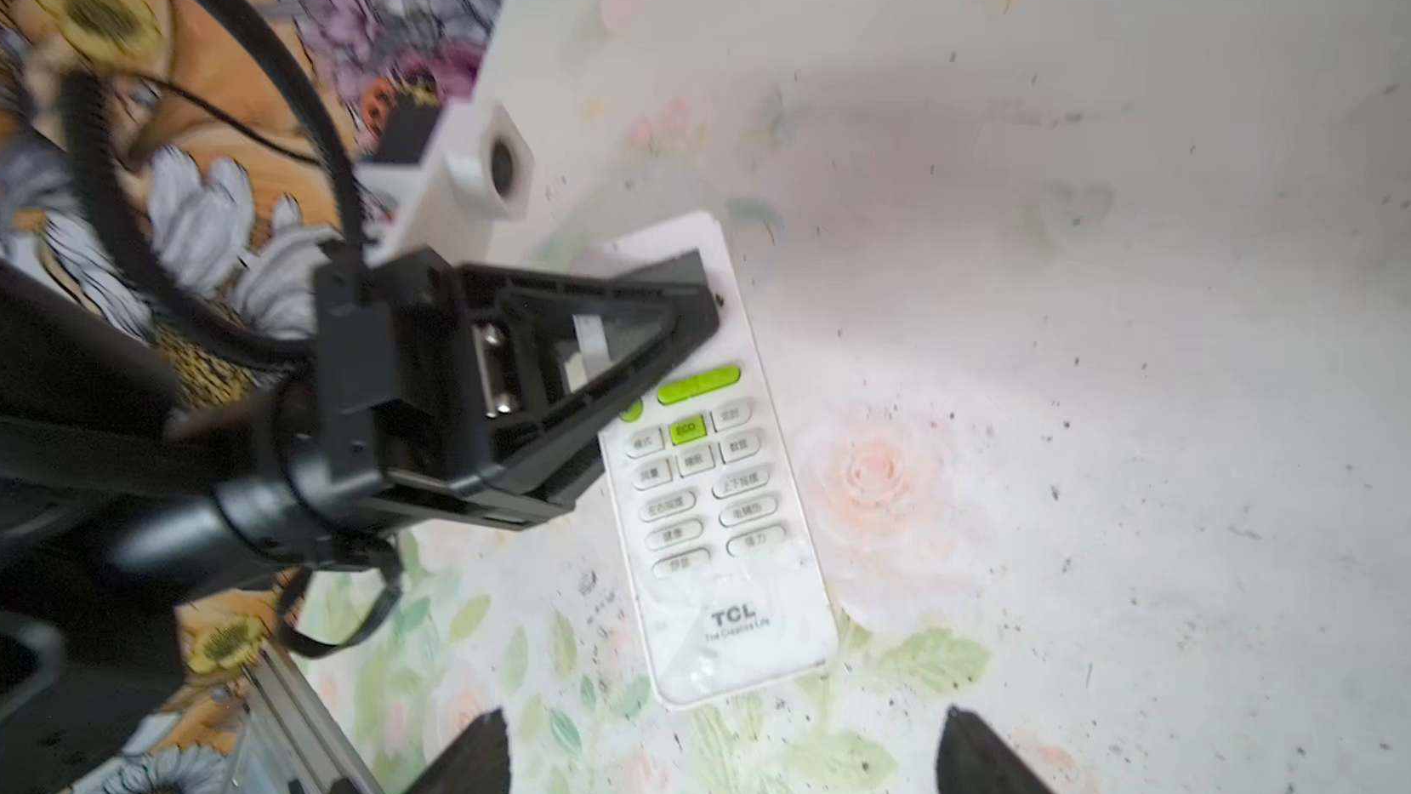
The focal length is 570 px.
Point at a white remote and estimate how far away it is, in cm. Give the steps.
Pixel: (736, 617)
Opposite edges: (609, 483), (780, 434)
Size in the image = √((780 − 609)² + (483 − 434)²) = 178 px
True size ≈ 5.4 cm
Distance from the camera = focal length × true size ÷ size in the image = 570 × 5.4 ÷ 178 = 17.3 cm
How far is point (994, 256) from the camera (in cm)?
30.1
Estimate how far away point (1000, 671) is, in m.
0.27
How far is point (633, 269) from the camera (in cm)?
19.3
